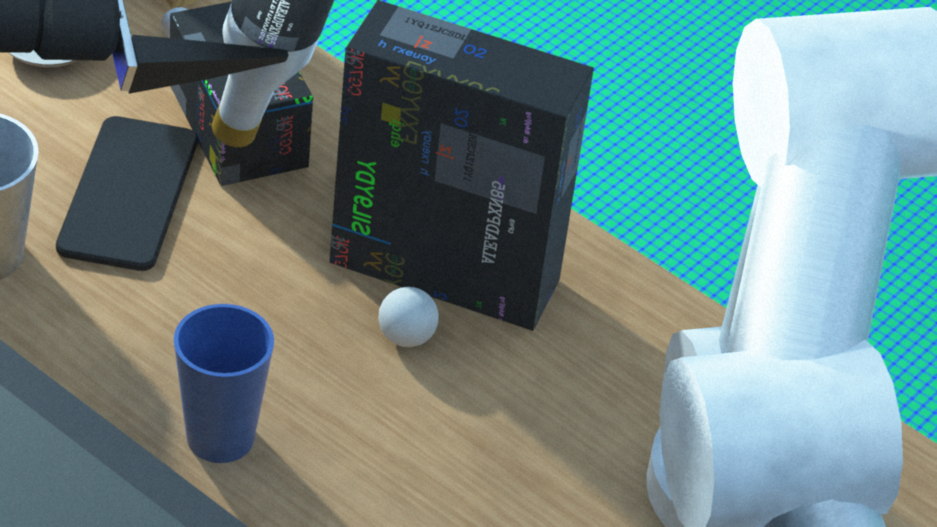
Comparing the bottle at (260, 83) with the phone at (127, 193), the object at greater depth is the phone.
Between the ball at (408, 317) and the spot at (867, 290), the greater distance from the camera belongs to the ball at (408, 317).
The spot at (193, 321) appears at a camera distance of 1.77 meters.
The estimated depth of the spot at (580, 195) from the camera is 2.92 meters.
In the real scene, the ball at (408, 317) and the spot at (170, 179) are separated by 0.24 meters, point to point.
